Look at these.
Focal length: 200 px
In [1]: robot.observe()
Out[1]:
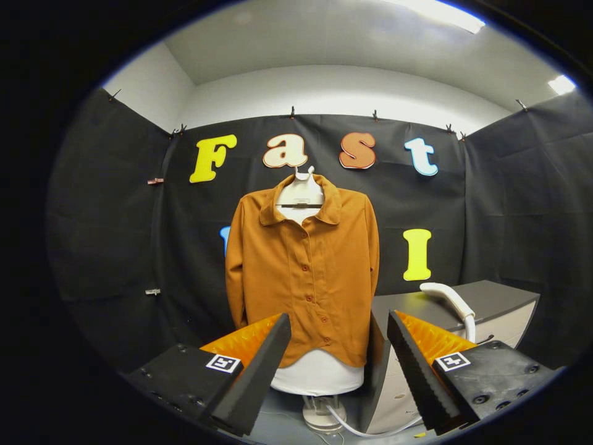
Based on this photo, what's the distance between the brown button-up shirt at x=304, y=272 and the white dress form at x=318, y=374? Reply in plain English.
Around 39.6 cm.
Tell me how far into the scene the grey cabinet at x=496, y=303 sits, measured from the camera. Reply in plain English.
I'd say 30.5 cm.
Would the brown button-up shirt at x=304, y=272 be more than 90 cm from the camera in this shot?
no
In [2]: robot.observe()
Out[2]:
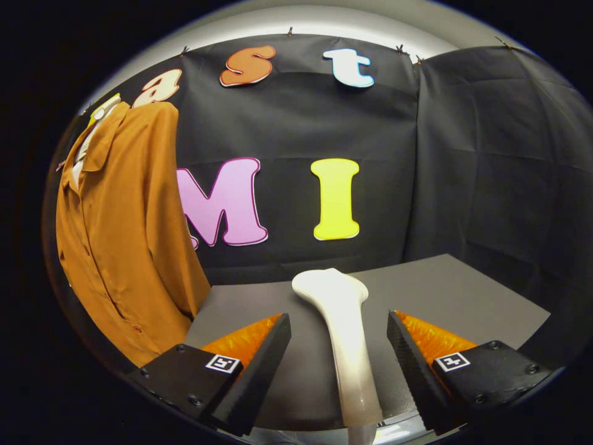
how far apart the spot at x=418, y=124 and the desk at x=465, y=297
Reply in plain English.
Straight line: 79.8 cm.
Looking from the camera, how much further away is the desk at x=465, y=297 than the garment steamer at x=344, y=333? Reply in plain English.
Roughly 4.7 cm.
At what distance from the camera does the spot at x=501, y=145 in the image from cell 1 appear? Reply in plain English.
I'd estimate 62.3 cm.
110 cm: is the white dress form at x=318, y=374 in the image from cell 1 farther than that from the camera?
no
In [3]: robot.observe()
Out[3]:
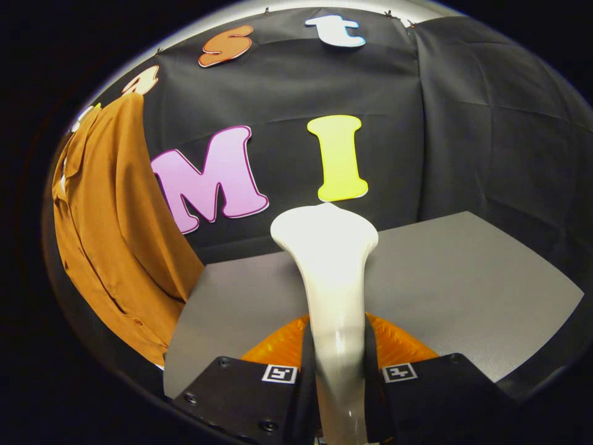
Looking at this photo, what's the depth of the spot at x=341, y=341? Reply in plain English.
About 9.4 cm.
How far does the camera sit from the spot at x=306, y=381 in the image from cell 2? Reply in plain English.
Roughly 14.8 cm from the viewpoint.
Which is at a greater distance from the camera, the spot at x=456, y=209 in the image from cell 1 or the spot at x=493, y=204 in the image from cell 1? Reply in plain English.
The spot at x=456, y=209 in the image from cell 1 is deeper.
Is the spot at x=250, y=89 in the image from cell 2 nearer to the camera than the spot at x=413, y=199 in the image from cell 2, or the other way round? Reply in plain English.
The spot at x=250, y=89 in the image from cell 2, I think.
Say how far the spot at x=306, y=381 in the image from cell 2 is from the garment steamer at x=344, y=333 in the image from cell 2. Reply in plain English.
approx 7.7 cm
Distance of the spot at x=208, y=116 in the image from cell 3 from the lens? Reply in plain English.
Maybe 50.7 cm.
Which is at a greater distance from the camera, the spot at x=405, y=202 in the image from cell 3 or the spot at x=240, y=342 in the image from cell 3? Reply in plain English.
The spot at x=405, y=202 in the image from cell 3 is farther.
